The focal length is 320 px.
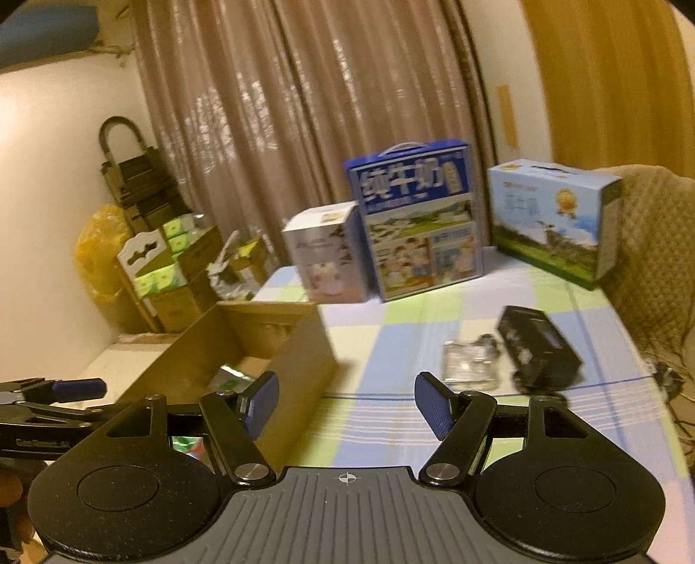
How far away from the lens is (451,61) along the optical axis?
1.08 m

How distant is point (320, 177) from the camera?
157.5 cm

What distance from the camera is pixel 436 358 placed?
492 mm

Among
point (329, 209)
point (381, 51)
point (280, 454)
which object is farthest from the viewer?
point (381, 51)

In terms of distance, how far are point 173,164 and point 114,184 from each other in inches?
18.20

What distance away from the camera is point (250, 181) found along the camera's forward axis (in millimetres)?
1696

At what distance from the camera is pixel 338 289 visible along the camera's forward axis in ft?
2.21

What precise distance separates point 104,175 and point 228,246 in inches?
38.36

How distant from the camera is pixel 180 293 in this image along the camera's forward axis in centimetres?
120.8

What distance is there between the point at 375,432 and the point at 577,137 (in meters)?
0.74

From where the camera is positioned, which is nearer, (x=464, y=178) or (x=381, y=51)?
(x=464, y=178)

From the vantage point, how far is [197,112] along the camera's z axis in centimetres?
149.9

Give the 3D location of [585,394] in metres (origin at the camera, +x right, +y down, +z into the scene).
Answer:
(0.320, 0.125, 0.338)

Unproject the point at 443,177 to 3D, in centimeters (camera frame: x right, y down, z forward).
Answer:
(17.1, -22.1, 53.4)

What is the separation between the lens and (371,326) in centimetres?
60.4

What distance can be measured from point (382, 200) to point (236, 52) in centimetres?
147.2

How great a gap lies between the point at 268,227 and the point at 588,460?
6.306 ft

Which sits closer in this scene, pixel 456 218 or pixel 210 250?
pixel 456 218

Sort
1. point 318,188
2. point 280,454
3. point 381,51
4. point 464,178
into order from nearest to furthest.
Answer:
point 280,454 → point 464,178 → point 381,51 → point 318,188

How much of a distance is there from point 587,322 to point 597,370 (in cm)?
11.1

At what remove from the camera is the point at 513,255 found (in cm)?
66.5

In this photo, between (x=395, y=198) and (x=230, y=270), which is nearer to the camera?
(x=395, y=198)

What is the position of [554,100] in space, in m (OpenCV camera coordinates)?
(0.454, -0.440, 0.502)
